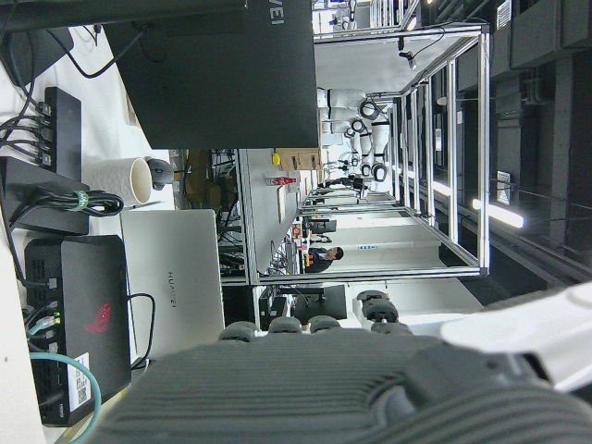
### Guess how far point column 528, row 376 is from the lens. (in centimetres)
About 7.7 cm from the camera.

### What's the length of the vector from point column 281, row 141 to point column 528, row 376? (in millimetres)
Close to 755 mm.

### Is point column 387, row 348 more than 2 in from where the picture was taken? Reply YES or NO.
YES

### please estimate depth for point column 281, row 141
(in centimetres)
I'd estimate 80.6 cm.

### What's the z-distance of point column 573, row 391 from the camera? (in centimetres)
Estimated at 9.1 cm.

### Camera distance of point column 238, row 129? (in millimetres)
792 mm.

